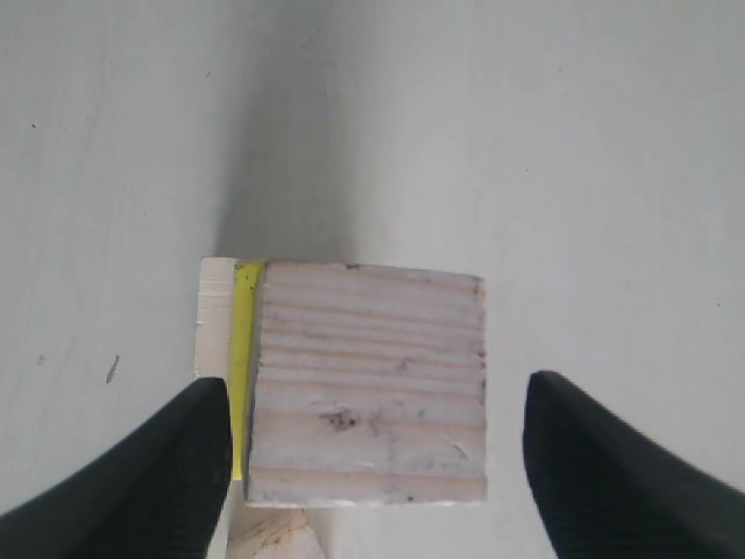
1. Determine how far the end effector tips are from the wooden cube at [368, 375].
0.009 meters
